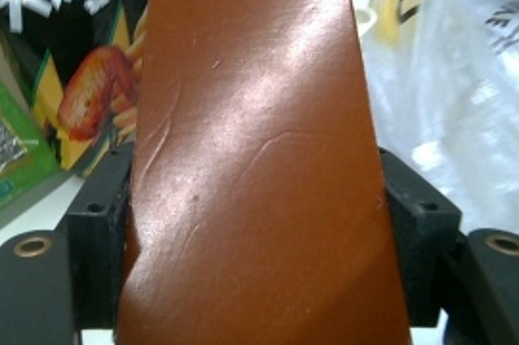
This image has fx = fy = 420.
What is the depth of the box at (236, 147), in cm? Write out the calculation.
Actual size: about 4.7 cm
Endpoints: (136, 147), (376, 147)
Size in the image = 376 - 136 = 240 px
Depth = focal length * actual size / size in the image = 420 * 4.7 / 240 = 8.2 cm
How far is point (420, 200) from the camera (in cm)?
7.2
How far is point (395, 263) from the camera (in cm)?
7.2
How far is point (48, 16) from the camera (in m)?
0.193
